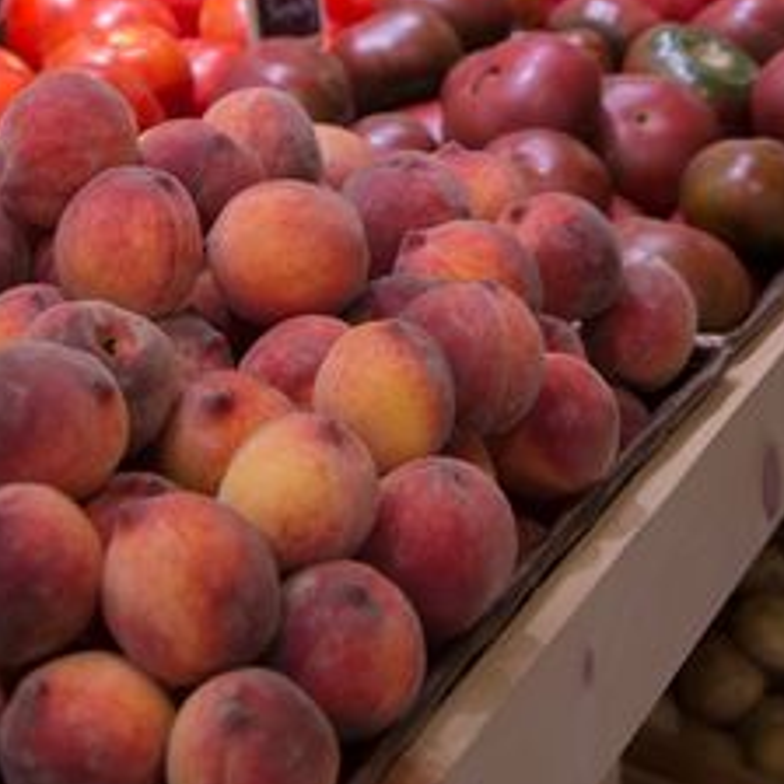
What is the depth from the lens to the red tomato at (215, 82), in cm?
213.1
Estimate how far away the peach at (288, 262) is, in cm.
138.1
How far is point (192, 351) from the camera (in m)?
1.37
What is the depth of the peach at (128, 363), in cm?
126.4
